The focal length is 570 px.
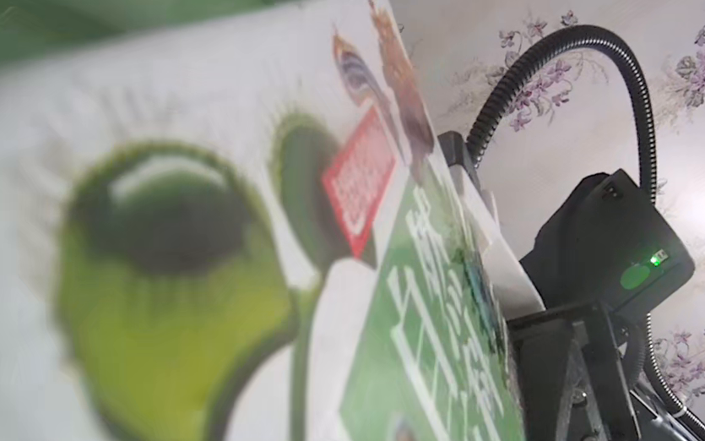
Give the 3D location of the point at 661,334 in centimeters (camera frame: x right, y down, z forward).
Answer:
(44.5, 15.5, 78.1)

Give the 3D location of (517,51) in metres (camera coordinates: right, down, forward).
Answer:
(0.209, -0.194, 0.732)

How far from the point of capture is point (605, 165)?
0.746 m

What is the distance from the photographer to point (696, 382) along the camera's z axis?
2.580 feet

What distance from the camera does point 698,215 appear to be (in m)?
0.742

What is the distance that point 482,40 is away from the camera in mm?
735

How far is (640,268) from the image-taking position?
28.5 centimetres

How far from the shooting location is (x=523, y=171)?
762 mm

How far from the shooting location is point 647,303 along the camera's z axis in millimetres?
306

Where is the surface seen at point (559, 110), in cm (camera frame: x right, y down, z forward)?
(26.9, -12.9, 74.0)

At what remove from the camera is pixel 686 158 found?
73.1cm

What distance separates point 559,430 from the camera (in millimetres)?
185
